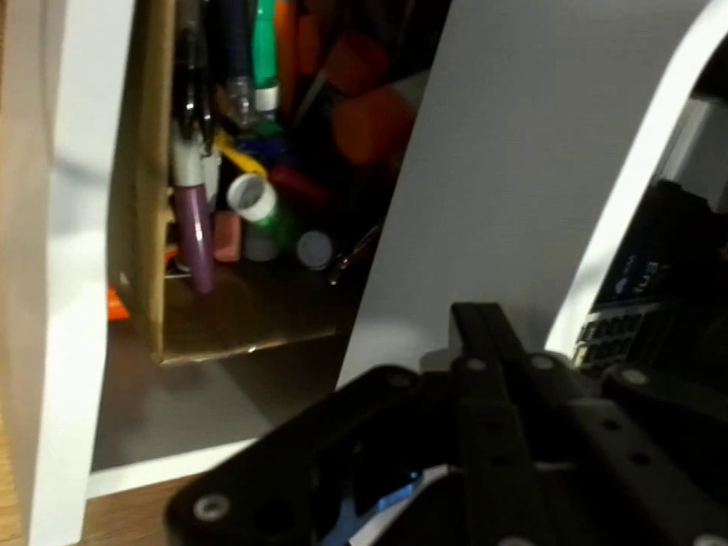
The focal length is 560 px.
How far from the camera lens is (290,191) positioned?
272 millimetres

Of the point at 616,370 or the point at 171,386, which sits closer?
the point at 616,370

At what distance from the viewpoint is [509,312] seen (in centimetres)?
16.4

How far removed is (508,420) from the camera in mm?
98

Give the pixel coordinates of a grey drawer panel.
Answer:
[518,167]

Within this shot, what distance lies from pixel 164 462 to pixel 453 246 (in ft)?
0.48

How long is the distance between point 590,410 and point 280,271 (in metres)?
0.22

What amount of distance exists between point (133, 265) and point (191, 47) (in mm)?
89

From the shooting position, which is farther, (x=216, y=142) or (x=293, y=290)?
(x=293, y=290)

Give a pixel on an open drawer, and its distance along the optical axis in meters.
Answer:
(74, 251), 0.171 meters

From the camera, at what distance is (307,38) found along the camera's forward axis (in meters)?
0.26

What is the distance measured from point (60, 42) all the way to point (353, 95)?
129 mm

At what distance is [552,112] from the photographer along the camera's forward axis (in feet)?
0.51

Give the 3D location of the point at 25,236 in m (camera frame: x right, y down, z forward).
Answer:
(-0.118, -0.013, 0.198)

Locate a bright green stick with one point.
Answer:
(264, 42)

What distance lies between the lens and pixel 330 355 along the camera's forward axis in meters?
0.33

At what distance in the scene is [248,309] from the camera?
0.869 feet

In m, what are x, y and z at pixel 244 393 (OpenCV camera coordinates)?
(-0.060, 0.060, 0.281)

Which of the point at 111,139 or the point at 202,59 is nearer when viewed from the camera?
the point at 111,139

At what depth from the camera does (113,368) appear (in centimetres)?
27.0
